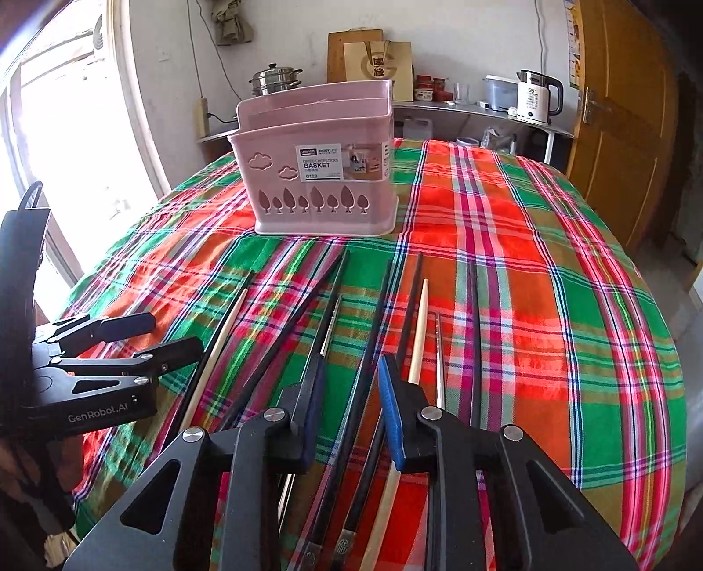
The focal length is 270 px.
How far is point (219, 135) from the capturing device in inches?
43.75

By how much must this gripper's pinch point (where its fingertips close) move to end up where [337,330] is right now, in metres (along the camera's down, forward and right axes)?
(-0.013, 0.045, -0.009)

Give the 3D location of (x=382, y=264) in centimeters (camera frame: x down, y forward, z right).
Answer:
(-2.4, 21.4, 2.7)

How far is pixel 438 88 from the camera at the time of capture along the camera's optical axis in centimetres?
104.5

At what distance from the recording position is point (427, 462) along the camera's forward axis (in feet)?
0.208

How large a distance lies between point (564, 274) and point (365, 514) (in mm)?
234

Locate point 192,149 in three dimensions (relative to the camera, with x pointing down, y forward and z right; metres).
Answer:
(-0.789, 1.133, -0.851)

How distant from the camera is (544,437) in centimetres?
10.6

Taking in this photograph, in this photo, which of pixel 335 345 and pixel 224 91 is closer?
pixel 335 345

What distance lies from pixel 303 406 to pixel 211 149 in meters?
1.649

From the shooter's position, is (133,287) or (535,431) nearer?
(535,431)

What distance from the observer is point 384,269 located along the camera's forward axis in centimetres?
21.0

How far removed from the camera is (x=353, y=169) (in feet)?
0.670

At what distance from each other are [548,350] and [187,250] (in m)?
0.347

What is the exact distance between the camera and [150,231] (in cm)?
32.0

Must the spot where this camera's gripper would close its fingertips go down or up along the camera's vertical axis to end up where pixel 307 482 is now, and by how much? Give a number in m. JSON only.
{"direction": "down", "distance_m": 0.057}

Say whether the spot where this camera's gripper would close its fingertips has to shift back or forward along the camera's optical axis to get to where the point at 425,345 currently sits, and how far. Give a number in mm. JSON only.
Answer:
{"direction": "forward", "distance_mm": 29}

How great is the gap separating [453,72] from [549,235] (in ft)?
4.563

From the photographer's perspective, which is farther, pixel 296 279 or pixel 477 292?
pixel 296 279

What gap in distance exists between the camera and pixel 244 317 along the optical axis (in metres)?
0.189

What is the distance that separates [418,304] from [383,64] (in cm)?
127.4

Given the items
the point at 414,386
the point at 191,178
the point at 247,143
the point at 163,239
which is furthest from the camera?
the point at 191,178

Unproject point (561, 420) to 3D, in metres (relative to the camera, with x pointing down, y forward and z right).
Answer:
(0.073, 0.109, 0.124)

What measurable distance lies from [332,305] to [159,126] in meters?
1.424

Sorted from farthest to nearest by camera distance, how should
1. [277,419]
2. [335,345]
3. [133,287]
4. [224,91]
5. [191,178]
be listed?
[224,91] → [191,178] → [133,287] → [335,345] → [277,419]

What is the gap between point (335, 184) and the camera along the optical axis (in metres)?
0.219

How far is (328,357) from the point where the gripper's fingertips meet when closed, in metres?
0.035
